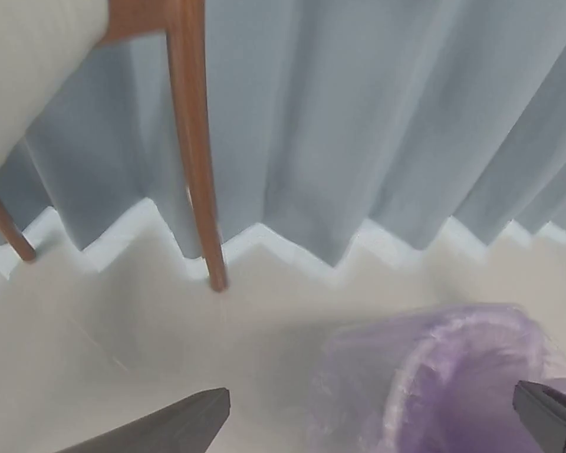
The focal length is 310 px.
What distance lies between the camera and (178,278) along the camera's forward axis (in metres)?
0.502

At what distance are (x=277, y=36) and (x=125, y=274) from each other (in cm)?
41.5

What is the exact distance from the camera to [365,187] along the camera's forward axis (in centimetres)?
39.1

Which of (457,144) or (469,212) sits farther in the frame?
(469,212)

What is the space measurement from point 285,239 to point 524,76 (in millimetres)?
458

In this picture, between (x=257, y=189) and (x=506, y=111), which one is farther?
(x=257, y=189)

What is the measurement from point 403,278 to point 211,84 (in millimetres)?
456

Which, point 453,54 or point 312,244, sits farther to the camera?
point 312,244

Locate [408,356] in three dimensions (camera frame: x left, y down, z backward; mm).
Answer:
(-93, 102, -209)

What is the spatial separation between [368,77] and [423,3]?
94mm

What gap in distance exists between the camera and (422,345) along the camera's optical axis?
0.210 metres

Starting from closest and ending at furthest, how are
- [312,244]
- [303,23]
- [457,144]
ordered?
[303,23]
[457,144]
[312,244]

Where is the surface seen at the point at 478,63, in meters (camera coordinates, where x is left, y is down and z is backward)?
(-0.230, -0.209, -0.300)

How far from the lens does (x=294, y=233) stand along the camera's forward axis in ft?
1.740

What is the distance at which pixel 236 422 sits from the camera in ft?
1.209

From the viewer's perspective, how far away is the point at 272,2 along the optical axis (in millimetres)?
265

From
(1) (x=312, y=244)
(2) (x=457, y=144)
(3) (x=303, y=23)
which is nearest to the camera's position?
(3) (x=303, y=23)

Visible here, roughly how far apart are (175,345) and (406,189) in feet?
1.451

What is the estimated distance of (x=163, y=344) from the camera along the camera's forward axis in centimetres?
43.0

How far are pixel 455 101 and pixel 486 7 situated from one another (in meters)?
0.130

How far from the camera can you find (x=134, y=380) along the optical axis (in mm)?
391

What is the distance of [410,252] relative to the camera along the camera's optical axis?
0.579m

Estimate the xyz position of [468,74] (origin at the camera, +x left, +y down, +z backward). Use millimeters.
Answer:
(-226, -201, -317)
